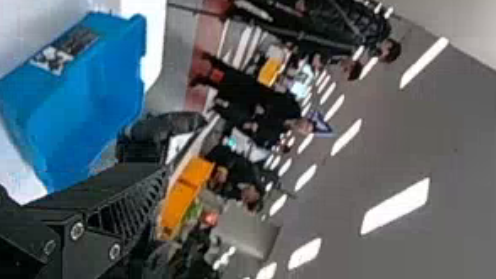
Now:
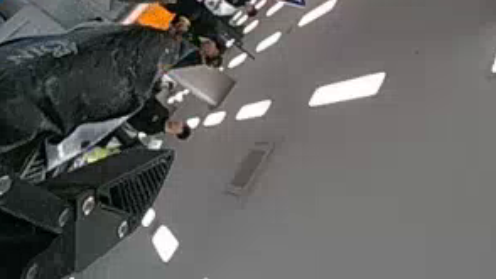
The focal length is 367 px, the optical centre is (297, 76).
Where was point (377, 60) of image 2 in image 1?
[418, 166]
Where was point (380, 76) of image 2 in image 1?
[425, 183]
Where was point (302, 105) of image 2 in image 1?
[354, 235]
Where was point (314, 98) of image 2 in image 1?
[365, 225]
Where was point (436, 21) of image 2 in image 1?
[461, 116]
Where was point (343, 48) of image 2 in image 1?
[380, 165]
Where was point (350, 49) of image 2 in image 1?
[387, 165]
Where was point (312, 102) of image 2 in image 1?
[364, 229]
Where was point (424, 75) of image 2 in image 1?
[468, 170]
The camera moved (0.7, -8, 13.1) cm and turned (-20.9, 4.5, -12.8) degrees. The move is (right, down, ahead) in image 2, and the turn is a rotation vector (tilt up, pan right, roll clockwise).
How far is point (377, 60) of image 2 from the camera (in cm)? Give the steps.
In image 1: (418, 166)
Lens distortion: small
Corrected for the turn = (418, 166) rotated by (20.9, -4.5, 12.8) degrees = (376, 51)
Shift in y = 51 - 60 = -9 px, too small to triangulate
Depth by eye ~ 378.2 cm
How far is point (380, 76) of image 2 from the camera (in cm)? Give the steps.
In image 1: (425, 183)
Lens distortion: small
Corrected for the turn = (425, 183) rotated by (20.9, -4.5, 12.8) degrees = (378, 67)
Shift in y = 67 - 76 = -9 px, too small to triangulate
Depth by eye ~ 350.2 cm
